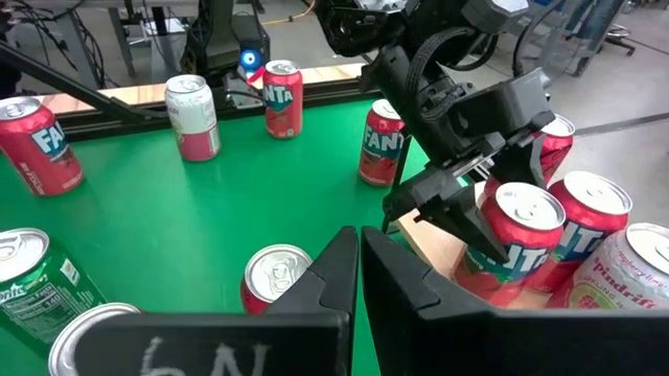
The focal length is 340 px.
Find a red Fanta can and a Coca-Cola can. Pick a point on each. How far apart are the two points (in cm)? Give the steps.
Red Fanta can: at (596, 202), depth ≈ 28.9 cm
Coca-Cola can: at (277, 265), depth ≈ 27.0 cm
Offset across the image ≈ 27.4 cm
Depth offset = 28.9 - 27.0 = 1.9 cm
Straight-line distance = √(offset across the image² + depth offset²) = √(27.4² + 1.9²) = 27.5 cm
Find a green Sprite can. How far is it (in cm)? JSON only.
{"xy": [49, 291], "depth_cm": 26.1}
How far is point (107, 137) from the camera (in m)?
0.572
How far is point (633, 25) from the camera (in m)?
3.843
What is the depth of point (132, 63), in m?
2.359
